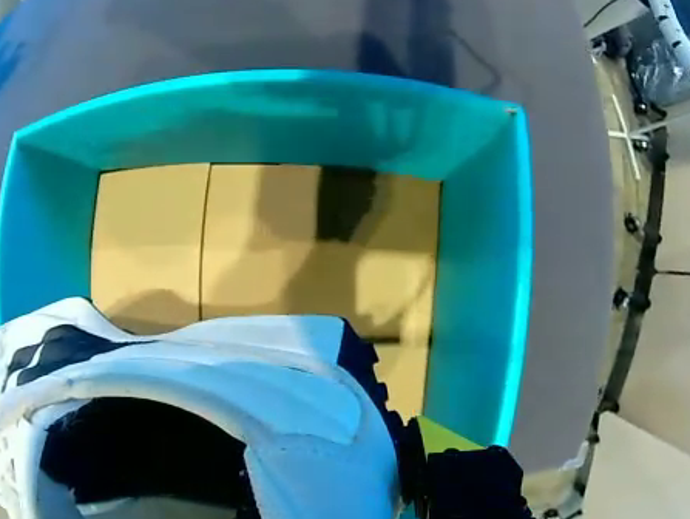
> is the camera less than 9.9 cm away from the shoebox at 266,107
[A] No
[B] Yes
[A] No
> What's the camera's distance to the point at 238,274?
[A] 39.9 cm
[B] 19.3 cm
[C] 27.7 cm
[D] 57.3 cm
[C] 27.7 cm
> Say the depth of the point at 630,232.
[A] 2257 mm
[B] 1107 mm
[B] 1107 mm
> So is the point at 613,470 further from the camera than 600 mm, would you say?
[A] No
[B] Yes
[B] Yes
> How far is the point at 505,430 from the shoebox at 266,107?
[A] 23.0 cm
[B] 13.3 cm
[A] 23.0 cm
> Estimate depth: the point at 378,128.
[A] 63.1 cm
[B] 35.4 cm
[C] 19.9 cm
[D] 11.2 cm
[C] 19.9 cm
